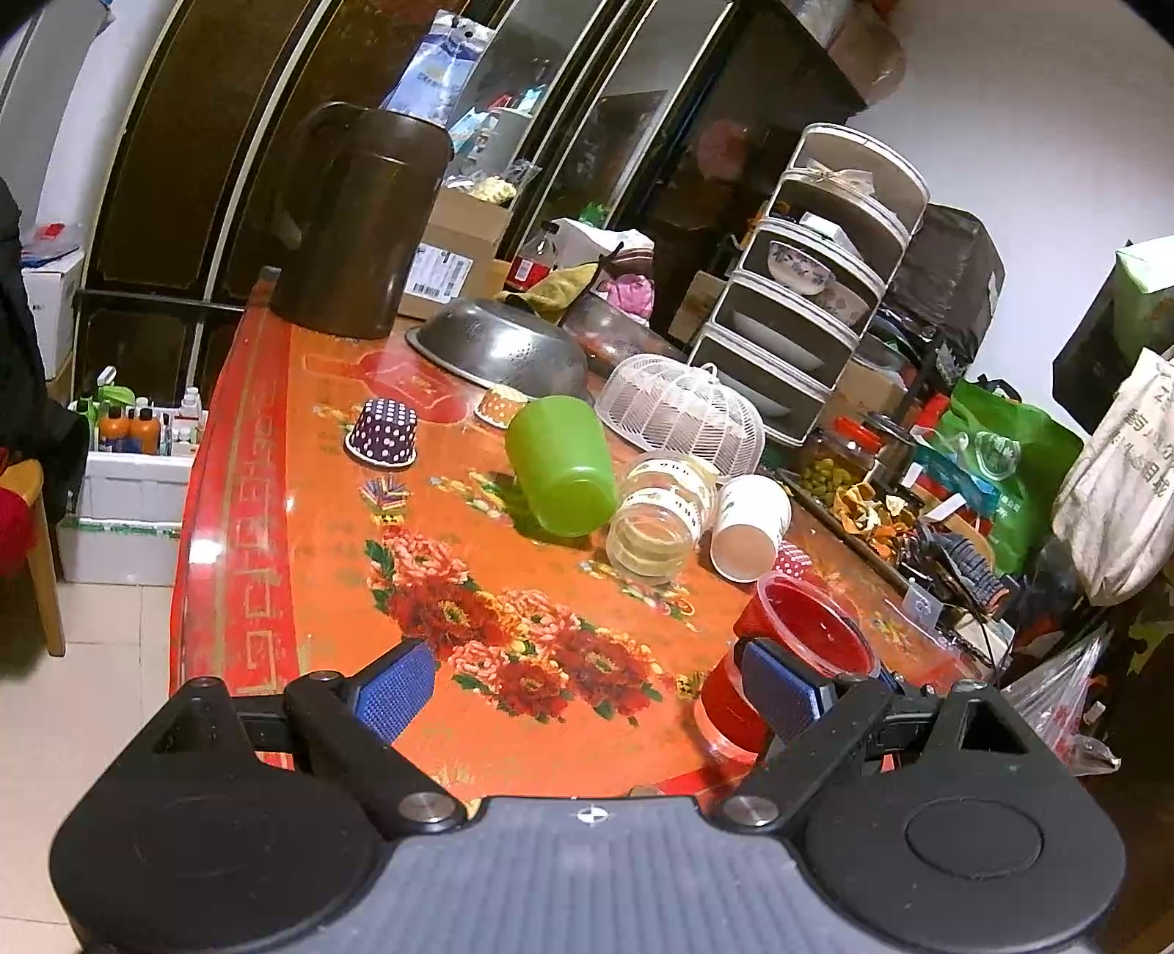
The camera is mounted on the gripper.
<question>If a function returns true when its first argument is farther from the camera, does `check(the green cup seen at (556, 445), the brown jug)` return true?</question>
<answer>No.</answer>
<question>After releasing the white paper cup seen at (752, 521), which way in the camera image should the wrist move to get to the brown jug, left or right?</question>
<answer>Left.</answer>
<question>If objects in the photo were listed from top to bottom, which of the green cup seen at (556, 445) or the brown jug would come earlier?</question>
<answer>The brown jug.</answer>
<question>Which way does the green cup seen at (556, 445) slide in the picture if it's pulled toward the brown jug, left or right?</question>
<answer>Left.</answer>
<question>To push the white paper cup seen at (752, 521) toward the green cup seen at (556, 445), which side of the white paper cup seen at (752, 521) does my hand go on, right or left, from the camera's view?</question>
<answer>Right.</answer>
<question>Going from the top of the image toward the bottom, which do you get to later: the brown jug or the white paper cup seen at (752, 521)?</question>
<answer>The white paper cup.</answer>
